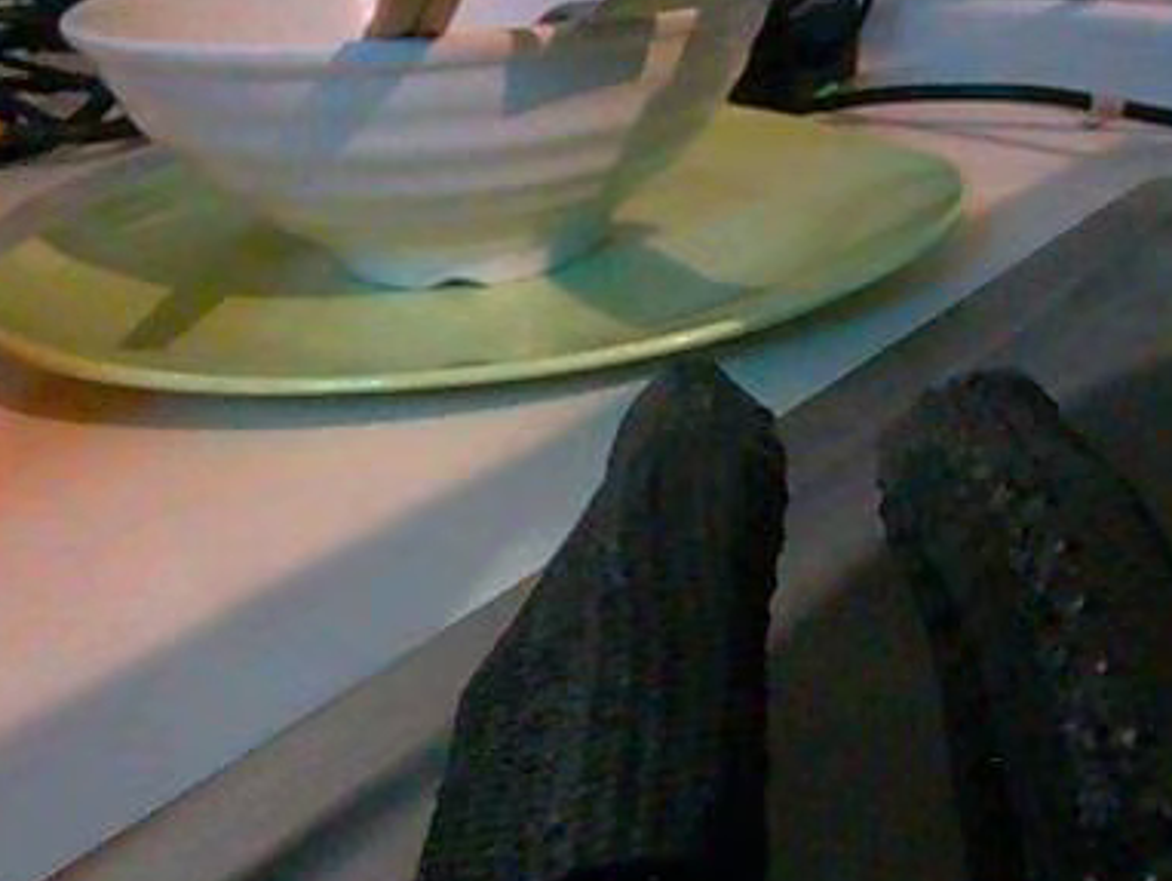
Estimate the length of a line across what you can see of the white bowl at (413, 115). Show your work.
Real span ≈ 12.0 cm
Edge pixels: (150, 134), (725, 94)
Span in pixels = √((725 − 150)² + (134 − 94)²) = 576 px
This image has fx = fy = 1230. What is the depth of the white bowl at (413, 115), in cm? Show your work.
Depth = focal length × real span / span in pixels = 1230 × 12.0 / 576 = 25.6 cm
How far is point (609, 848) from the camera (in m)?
0.059
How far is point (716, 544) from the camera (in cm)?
7.7
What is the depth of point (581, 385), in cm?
25.0
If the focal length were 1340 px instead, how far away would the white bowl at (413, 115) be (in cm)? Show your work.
Depth = focal length × real span / span in pixels = 1340 × 12.0 / 576 = 27.9 cm
